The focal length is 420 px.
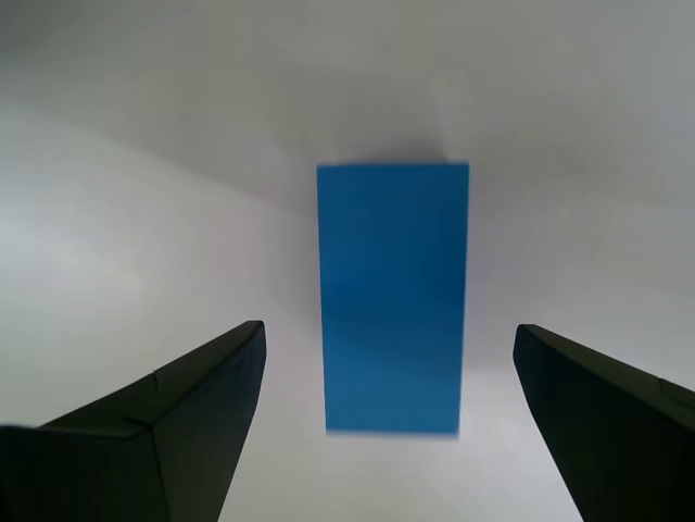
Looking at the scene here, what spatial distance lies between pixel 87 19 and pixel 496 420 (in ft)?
0.65

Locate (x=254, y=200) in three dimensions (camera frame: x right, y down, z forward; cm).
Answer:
(-3.5, -2.2, 14.6)

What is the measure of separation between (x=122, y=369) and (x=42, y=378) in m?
0.03

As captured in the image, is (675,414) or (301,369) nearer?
(675,414)

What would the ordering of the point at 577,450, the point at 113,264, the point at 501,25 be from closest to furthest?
the point at 577,450 < the point at 501,25 < the point at 113,264

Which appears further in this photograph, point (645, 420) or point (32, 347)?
point (32, 347)

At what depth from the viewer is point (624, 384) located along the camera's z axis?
70 millimetres

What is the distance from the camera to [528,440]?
6.23 inches

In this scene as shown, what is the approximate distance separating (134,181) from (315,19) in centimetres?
8.2

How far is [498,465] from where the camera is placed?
16.2 cm

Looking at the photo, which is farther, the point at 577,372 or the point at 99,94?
the point at 99,94

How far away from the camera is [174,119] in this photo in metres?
0.14

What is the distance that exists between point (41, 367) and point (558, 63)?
0.708ft

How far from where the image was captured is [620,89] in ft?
0.42

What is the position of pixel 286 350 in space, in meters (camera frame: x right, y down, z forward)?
(-0.026, 0.033, 0.158)

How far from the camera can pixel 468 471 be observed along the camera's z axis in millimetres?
163

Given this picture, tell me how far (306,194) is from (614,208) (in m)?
0.10

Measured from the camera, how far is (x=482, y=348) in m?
0.15

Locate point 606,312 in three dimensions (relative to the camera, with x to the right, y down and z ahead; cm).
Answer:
(8.6, 1.7, 14.2)

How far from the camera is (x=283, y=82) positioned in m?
0.14

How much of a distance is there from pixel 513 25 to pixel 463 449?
0.15 m

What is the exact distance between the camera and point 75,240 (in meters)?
0.15

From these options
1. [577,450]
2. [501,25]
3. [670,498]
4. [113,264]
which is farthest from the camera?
[113,264]
